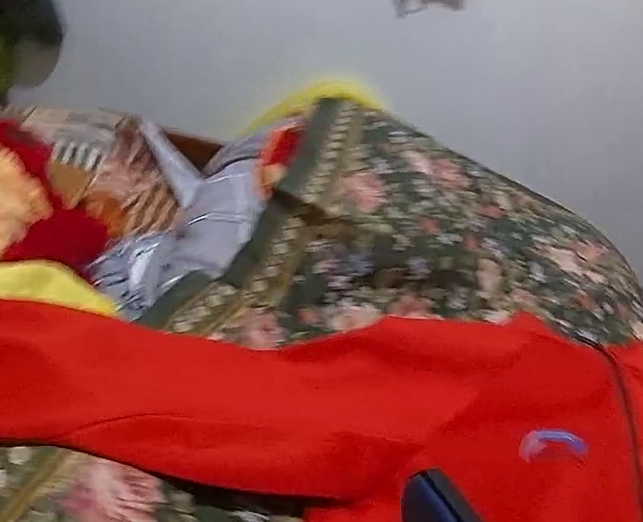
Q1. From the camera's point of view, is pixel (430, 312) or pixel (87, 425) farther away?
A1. pixel (430, 312)

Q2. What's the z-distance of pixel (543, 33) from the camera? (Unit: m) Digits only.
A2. 1.299

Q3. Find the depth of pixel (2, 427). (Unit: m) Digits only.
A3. 0.219

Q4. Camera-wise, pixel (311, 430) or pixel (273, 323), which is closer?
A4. pixel (311, 430)

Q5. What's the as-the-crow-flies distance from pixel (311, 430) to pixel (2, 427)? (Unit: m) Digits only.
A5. 0.191

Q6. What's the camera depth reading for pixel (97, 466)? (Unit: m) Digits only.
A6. 0.223

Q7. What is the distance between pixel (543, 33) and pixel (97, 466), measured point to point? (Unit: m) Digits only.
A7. 1.514

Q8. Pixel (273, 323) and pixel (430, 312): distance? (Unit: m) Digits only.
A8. 0.195

